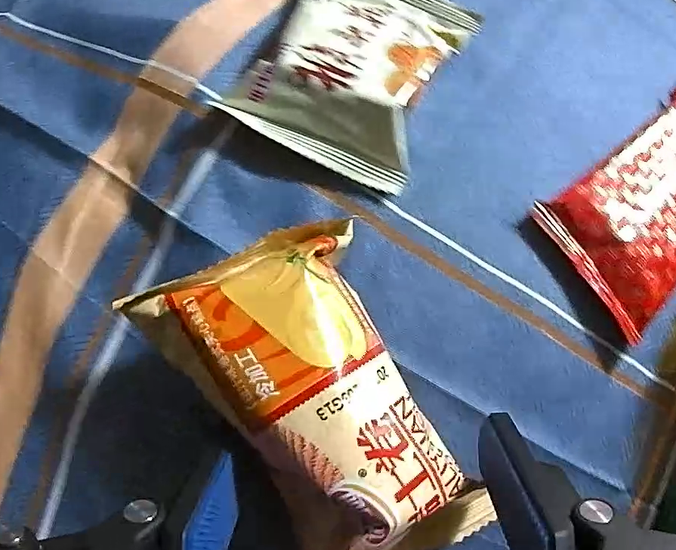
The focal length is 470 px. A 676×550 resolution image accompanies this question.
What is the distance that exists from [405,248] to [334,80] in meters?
0.057

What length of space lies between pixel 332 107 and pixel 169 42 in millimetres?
72

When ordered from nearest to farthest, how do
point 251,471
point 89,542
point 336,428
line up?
1. point 89,542
2. point 336,428
3. point 251,471

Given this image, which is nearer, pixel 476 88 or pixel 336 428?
pixel 336 428

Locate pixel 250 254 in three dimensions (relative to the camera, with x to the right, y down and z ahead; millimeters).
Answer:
(-21, -5, 109)

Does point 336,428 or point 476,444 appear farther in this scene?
point 476,444

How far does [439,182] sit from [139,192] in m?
0.099

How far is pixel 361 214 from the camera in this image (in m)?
0.144

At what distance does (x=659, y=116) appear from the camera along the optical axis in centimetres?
15.5

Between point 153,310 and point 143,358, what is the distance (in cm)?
3.9

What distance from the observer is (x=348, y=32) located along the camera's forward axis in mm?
141

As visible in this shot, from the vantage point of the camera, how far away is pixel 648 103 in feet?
0.536

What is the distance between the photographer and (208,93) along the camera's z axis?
14.5cm

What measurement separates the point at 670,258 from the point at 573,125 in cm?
6.3

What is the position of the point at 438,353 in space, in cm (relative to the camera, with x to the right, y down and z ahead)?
(3.0, 2.3, 13.6)

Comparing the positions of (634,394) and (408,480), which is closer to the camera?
(408,480)

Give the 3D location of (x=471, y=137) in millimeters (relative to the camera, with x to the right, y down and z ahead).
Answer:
(46, -49, 153)

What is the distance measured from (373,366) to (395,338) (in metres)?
0.035

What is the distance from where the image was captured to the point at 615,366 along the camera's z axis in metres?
0.138

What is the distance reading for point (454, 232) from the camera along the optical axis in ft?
0.475

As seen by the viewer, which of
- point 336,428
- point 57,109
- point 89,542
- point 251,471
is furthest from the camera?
point 57,109

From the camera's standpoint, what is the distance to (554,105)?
15.9cm

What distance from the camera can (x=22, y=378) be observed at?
0.417 feet
